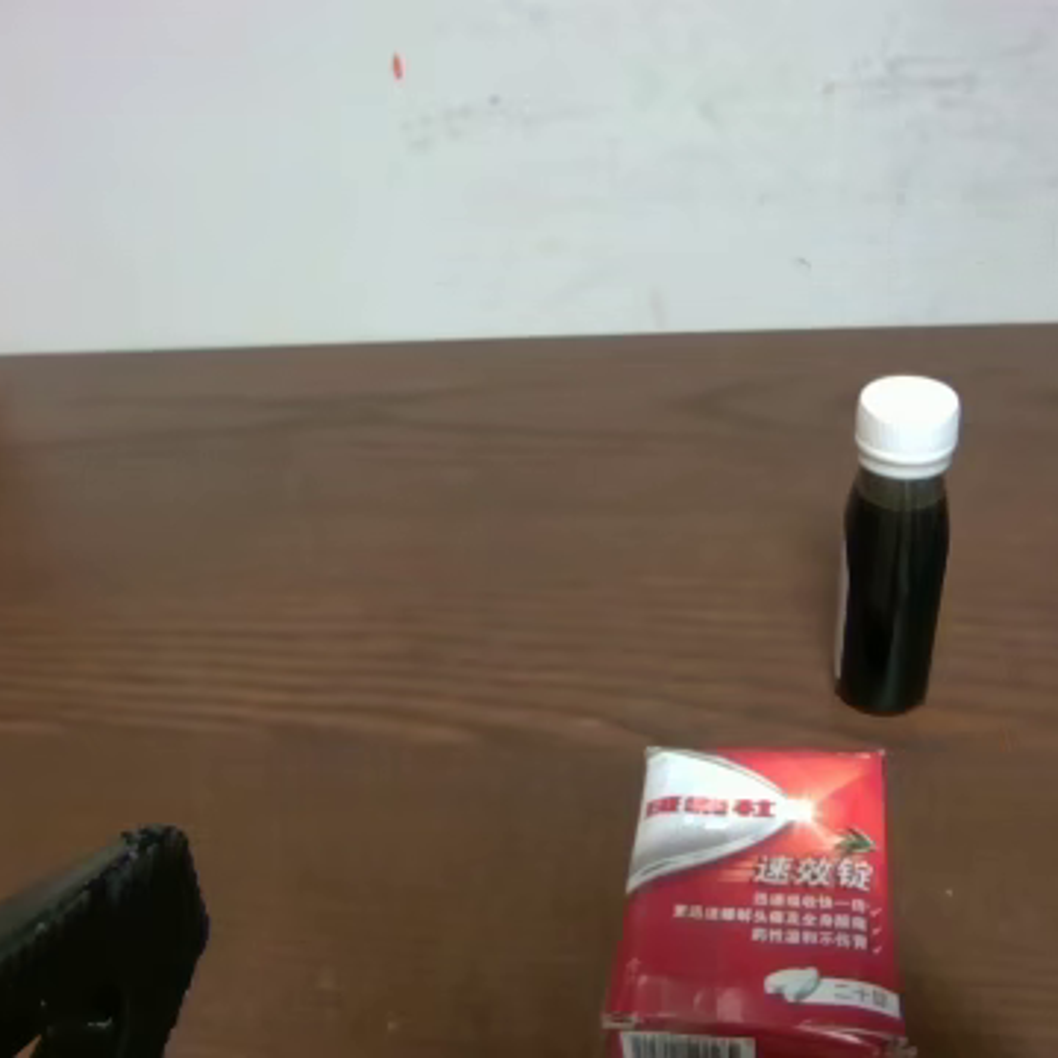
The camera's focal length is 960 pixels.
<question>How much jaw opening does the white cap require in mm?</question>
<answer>28 mm</answer>
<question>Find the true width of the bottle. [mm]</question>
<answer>31 mm</answer>
